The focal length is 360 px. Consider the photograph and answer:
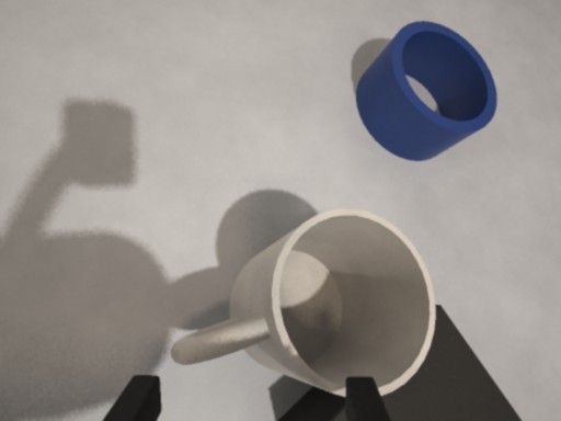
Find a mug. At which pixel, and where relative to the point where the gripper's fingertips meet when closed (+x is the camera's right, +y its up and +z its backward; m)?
[329, 306], offset (0.040, 0.000, -0.107)

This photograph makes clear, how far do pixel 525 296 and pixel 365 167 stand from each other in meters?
0.17

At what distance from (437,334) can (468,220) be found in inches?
5.04

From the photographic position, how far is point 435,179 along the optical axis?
0.29 metres

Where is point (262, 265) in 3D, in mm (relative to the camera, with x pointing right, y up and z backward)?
(-8, -25, -161)

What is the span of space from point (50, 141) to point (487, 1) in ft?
1.47

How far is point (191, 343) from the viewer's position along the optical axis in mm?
138

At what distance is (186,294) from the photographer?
20.5 centimetres

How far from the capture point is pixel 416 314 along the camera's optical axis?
0.530 feet

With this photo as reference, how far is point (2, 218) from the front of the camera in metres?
0.19

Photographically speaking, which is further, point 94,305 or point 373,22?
point 373,22

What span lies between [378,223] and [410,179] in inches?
5.52

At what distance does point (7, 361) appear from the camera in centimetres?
17.0

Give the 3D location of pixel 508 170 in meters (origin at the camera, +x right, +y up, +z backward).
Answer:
(0.207, 0.036, -0.323)

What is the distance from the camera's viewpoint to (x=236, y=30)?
0.888ft

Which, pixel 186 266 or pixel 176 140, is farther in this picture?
pixel 176 140

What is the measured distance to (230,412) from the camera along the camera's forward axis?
0.19 m

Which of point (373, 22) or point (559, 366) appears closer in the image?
point (559, 366)
